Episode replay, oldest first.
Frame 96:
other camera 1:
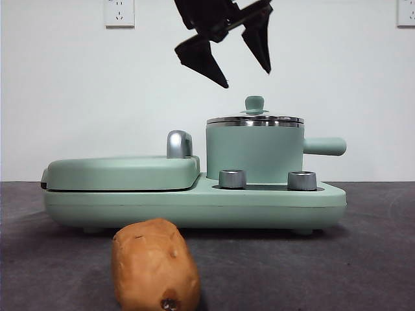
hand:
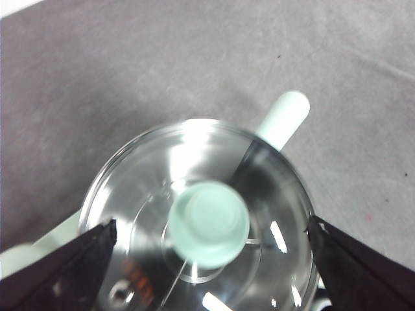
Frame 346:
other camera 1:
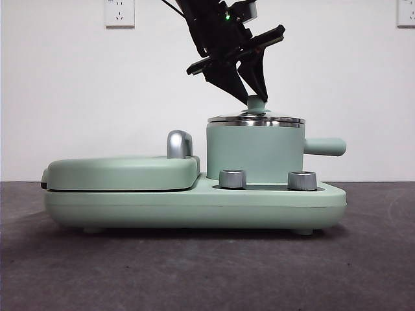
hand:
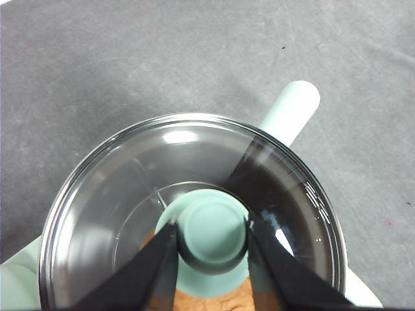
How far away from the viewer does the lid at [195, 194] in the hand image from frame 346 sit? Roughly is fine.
About 13 centimetres.

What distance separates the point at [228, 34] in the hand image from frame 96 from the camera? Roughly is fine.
Approximately 45 centimetres.

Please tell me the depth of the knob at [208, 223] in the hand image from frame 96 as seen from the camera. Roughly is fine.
16 centimetres, roughly.

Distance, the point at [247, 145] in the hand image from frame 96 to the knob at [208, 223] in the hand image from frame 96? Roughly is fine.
It comes to 9 centimetres.

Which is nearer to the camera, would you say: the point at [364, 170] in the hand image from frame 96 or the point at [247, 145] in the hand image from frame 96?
The point at [247, 145] in the hand image from frame 96, it seems.

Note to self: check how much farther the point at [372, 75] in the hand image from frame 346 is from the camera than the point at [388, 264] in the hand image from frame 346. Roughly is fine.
Approximately 10 centimetres.

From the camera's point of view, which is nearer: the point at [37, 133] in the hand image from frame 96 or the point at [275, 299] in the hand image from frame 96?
It looks like the point at [275, 299] in the hand image from frame 96 is nearer.

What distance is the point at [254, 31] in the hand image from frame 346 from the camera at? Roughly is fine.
About 41 centimetres.

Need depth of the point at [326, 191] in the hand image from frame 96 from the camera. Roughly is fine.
Roughly 37 centimetres.

